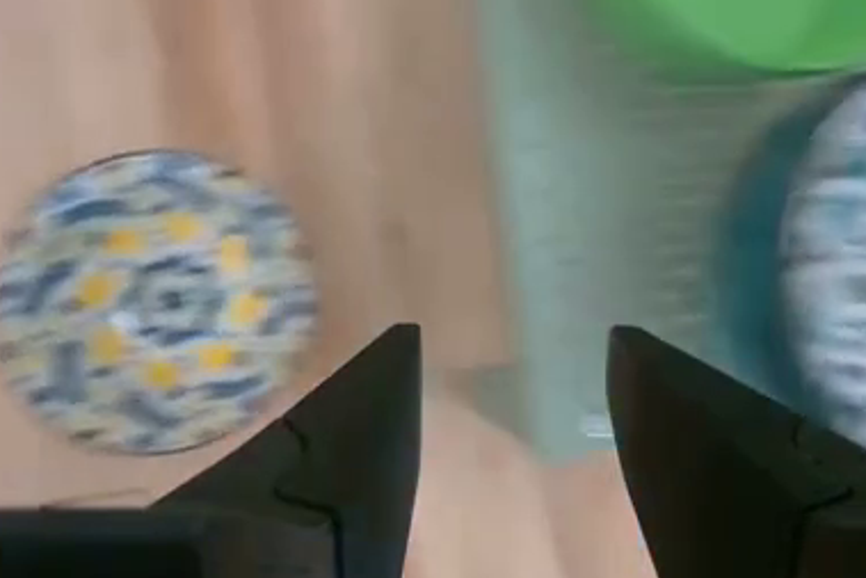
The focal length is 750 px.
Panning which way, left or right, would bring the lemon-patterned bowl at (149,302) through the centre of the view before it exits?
left
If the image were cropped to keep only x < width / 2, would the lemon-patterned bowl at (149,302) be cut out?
no
